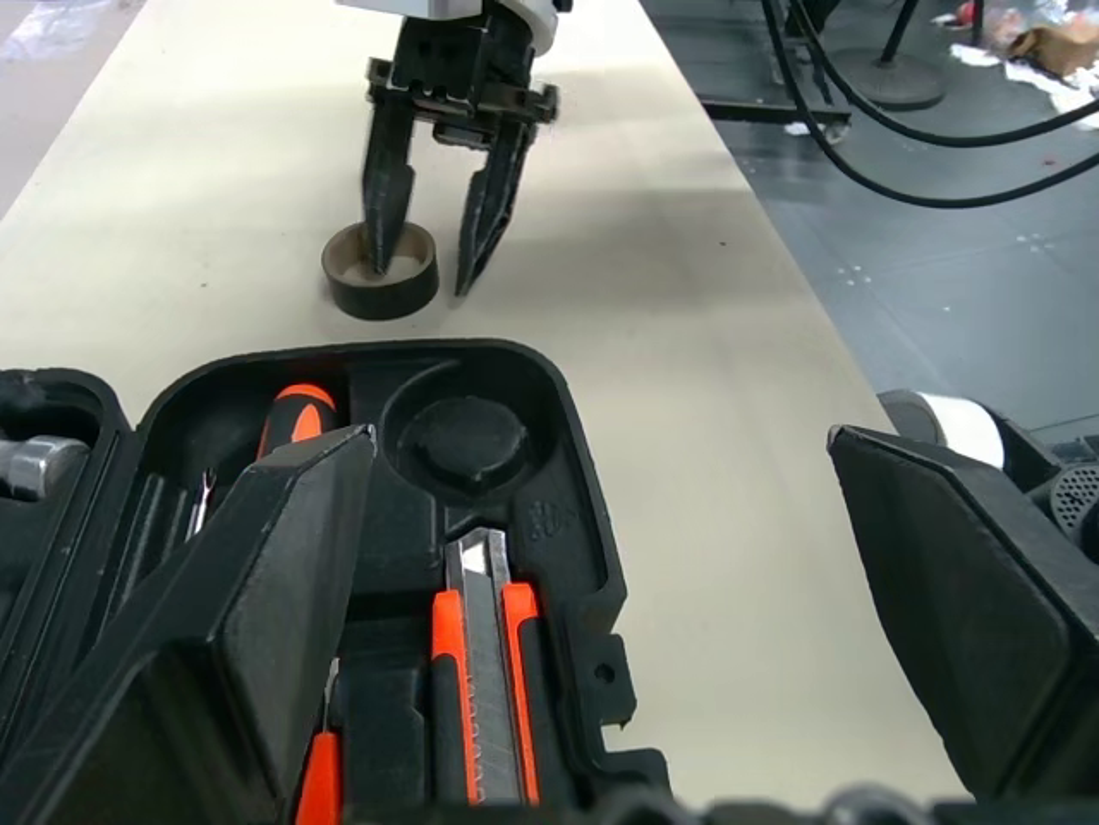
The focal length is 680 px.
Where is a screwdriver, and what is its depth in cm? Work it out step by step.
Position in the image: (483, 609)
Endpoints: (437, 666), (522, 666)
Span in the image = 522 - 437 = 85 px
True span ≈ 2.1 cm
Depth = focal length * true span / span in the image = 680 * 2.1 / 85 = 16.8 cm
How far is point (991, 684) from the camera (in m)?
0.067
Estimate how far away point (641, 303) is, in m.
0.294
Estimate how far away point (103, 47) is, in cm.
48.1
